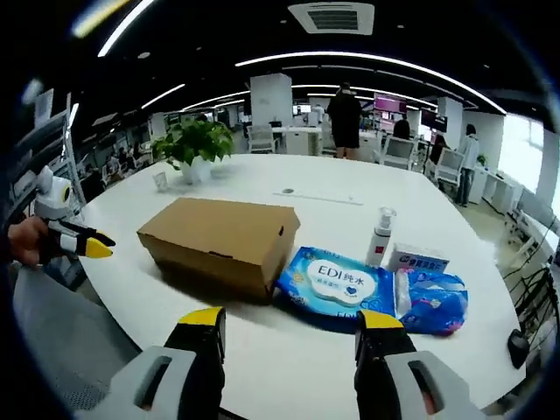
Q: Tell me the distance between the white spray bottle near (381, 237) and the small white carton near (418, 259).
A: 8.5 centimeters
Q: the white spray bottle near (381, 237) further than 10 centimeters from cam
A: Yep
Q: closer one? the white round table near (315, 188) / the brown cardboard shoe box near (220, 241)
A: The brown cardboard shoe box
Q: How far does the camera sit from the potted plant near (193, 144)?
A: 63.5 centimeters
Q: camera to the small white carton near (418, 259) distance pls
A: 26.1 centimeters
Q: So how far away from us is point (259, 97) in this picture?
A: 464.8 centimeters
